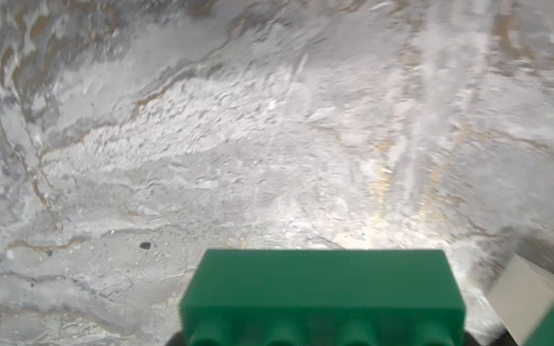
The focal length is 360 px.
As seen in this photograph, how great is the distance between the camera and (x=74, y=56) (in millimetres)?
196

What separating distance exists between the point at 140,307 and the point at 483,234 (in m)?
0.209

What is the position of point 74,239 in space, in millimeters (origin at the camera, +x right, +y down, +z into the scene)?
(-112, 34, 227)

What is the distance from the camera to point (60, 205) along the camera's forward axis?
22.1 cm

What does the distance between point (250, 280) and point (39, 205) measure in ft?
0.604

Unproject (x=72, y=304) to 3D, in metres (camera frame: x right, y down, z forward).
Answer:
(-0.118, 0.072, 0.241)

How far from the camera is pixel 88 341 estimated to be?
0.813 feet

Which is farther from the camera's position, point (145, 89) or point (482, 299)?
point (482, 299)

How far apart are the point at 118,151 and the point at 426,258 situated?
0.573 feet

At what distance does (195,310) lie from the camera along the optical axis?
0.081m

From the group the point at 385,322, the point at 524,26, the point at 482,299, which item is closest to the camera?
the point at 385,322

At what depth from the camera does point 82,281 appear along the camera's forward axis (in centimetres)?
23.5

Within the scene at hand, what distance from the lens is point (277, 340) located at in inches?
3.00

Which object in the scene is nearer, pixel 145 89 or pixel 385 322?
pixel 385 322

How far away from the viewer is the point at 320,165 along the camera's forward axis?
7.94 inches

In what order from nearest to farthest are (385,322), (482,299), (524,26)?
(385,322) → (524,26) → (482,299)

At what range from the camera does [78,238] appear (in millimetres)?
227

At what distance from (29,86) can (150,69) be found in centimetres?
6.1

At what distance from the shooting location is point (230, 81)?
192 mm

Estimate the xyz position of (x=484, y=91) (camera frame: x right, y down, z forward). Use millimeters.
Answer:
(112, -41, 181)

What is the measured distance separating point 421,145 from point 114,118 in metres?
0.164

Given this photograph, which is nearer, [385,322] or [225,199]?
[385,322]

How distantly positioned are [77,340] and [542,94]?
303mm
